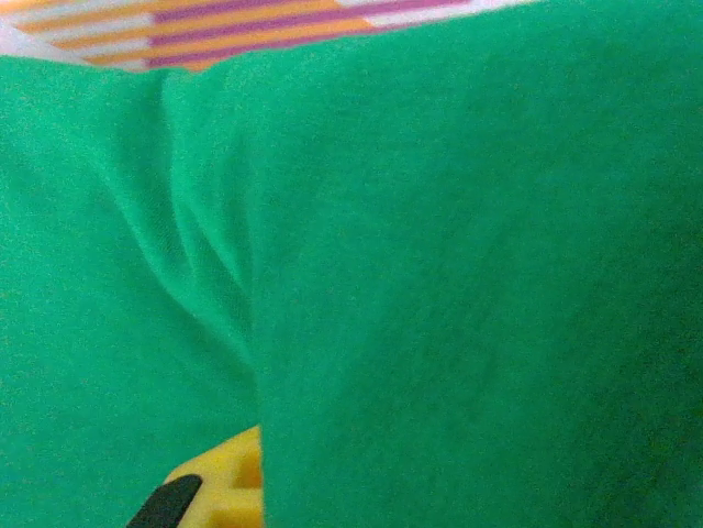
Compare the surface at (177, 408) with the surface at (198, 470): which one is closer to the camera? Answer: surface at (198, 470)
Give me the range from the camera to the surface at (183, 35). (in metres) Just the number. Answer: 0.167
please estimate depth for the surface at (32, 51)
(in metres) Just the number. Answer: 0.182
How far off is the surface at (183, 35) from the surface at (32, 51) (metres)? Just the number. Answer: 0.072
